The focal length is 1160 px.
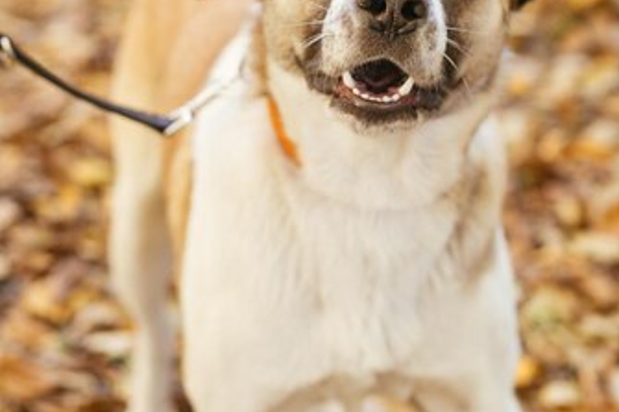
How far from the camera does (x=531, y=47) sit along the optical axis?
5.06m

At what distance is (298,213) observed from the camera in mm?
2340

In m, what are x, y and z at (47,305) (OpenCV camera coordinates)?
(-0.83, 0.32, 3.77)

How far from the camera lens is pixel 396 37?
2.04 meters

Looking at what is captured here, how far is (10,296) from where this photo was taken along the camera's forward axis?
3824mm

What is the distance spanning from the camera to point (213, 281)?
93.6 inches

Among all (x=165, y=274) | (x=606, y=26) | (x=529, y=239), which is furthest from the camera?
(x=606, y=26)

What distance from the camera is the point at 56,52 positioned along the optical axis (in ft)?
17.0

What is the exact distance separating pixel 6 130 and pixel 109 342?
1317 mm

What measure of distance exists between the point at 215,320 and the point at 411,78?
64 cm

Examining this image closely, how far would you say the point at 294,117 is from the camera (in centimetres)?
228

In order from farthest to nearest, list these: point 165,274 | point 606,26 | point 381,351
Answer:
point 606,26 → point 165,274 → point 381,351

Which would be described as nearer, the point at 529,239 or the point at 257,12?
the point at 257,12

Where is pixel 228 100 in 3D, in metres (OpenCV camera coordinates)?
(-0.18, -0.23, 2.53)

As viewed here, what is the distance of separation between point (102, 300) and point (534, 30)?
7.89 ft

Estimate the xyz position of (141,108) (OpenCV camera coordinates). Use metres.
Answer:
(-0.46, -0.27, 3.21)

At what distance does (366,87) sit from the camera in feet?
7.10

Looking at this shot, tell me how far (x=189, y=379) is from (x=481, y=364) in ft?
2.01

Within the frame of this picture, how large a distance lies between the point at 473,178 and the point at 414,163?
0.55 feet

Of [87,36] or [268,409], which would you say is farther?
[87,36]

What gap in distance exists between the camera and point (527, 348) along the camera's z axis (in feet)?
11.7

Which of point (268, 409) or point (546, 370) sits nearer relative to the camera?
point (268, 409)

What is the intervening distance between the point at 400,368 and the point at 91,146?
249 centimetres
